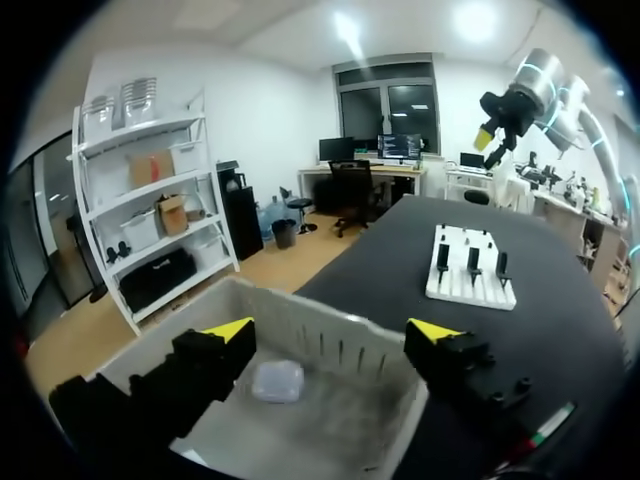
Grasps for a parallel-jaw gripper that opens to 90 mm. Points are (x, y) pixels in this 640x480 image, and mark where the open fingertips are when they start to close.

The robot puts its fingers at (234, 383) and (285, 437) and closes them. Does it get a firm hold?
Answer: No

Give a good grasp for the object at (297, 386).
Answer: [[258, 364], [314, 410]]

